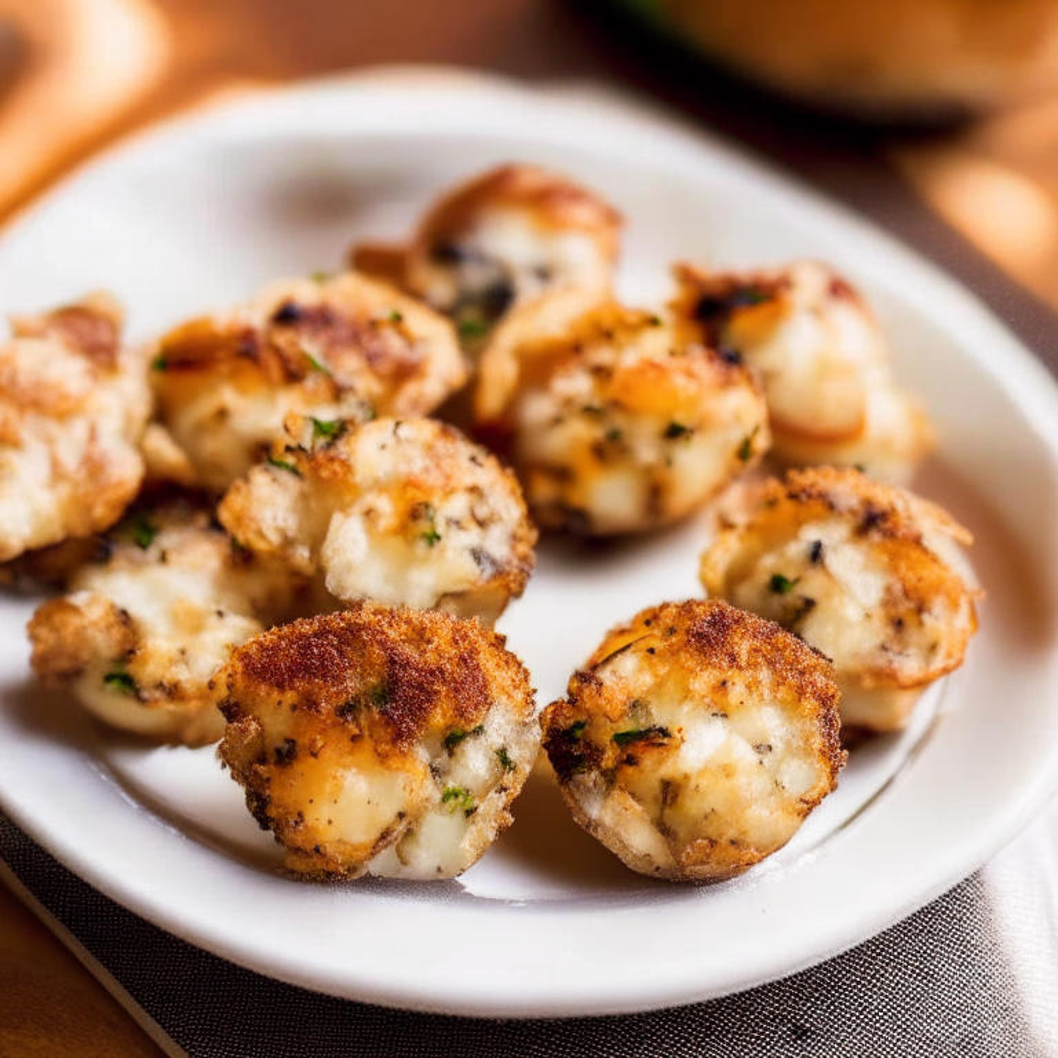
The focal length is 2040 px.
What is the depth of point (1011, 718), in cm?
31.3
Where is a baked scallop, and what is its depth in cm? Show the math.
Pixel: (379, 741)
Edges: (227, 725), (536, 752)
Size in the image = √((536 − 227)² + (752 − 725)²) = 310 px
True size ≈ 4.2 cm
Depth = focal length × true size / size in the image = 2040 × 4.2 / 310 = 27.6 cm
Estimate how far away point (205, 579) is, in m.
0.31
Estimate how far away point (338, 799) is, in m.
0.27
